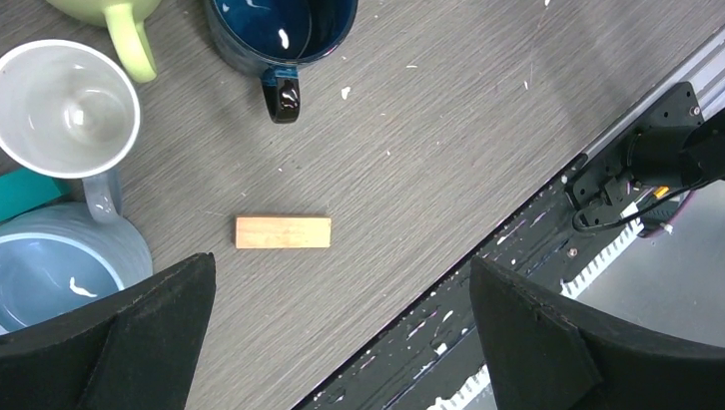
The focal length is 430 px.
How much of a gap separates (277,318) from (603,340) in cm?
31.2

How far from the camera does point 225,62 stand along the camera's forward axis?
1.023ft

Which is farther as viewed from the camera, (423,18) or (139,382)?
(423,18)

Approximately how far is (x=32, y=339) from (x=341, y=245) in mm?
301

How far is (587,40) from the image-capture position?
44.3 cm

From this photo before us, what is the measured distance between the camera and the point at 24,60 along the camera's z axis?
0.674 ft

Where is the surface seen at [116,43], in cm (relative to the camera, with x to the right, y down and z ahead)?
(-12.6, -8.3, 21.6)

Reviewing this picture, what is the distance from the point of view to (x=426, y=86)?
0.382m

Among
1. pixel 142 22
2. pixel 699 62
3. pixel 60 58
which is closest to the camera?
pixel 60 58

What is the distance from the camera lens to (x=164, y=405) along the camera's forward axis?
105 mm

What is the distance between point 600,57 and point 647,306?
0.990 feet

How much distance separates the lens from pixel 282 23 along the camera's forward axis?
0.323 metres

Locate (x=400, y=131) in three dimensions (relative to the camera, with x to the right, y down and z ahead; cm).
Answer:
(3.3, -6.4, 37.8)

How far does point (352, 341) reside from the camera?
38.6cm

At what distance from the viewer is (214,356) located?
341 mm

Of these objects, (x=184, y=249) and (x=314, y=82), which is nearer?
(x=184, y=249)

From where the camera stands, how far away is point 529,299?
102 millimetres

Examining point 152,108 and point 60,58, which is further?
point 152,108

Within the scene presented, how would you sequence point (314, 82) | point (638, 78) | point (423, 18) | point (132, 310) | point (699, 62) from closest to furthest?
point (132, 310) < point (314, 82) < point (423, 18) < point (638, 78) < point (699, 62)

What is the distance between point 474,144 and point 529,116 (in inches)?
2.71

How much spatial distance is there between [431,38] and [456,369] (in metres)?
0.315

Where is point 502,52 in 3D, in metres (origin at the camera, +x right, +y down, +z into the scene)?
(0.130, -0.142, 0.407)

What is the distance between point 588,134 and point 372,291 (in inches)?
11.15
